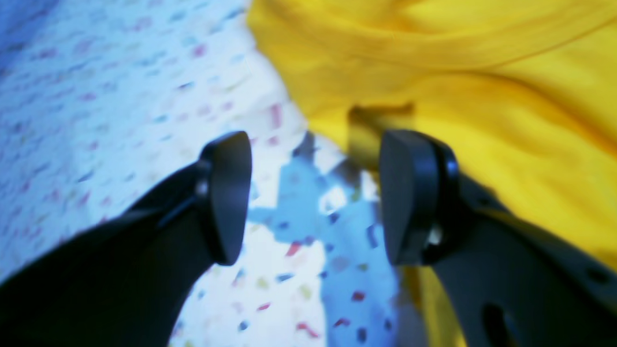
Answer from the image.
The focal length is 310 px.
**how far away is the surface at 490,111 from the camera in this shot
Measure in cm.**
18.0 centimetres

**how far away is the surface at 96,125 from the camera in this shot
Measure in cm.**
35.4 centimetres

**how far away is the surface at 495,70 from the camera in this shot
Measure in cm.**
17.5 centimetres

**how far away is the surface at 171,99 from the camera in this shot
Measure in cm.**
30.5 centimetres

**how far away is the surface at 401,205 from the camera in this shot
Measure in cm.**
8.8 centimetres

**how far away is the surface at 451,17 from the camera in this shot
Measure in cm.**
18.3 centimetres

